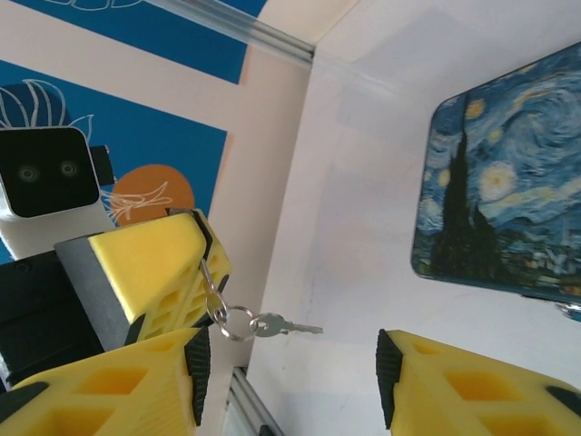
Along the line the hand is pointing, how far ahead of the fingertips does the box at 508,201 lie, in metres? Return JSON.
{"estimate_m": 0.108}
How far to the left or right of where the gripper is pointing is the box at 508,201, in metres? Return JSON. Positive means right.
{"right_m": 0.117}
